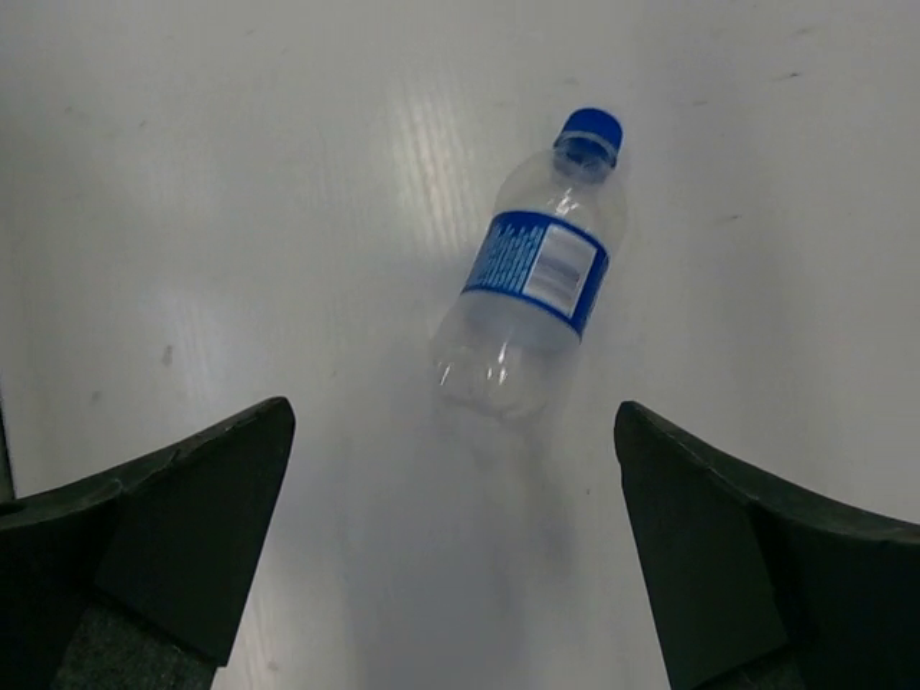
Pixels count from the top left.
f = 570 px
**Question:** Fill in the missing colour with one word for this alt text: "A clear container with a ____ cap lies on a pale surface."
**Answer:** Blue

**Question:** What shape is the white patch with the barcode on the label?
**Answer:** Roughly rectangular

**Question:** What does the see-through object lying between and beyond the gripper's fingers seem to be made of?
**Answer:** It seems to be made of clear plastic.

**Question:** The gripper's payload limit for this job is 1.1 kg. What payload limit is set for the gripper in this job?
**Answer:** 1.1 kg

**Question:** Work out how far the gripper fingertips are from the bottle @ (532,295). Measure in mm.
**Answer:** around 91 mm

